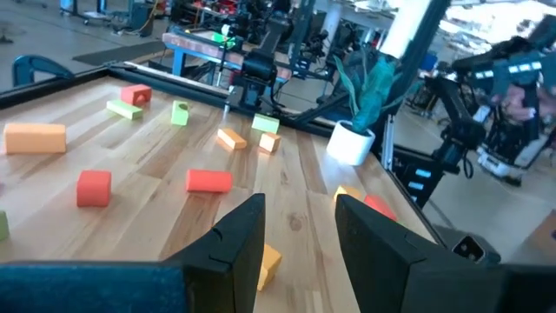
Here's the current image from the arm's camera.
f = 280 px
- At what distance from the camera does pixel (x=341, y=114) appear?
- 79.3 cm
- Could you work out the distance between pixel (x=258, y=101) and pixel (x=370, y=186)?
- 36.4 cm
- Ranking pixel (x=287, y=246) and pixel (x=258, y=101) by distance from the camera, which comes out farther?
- pixel (x=258, y=101)
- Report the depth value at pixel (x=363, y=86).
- 62.4 cm
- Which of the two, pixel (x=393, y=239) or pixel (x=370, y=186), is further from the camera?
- pixel (x=370, y=186)
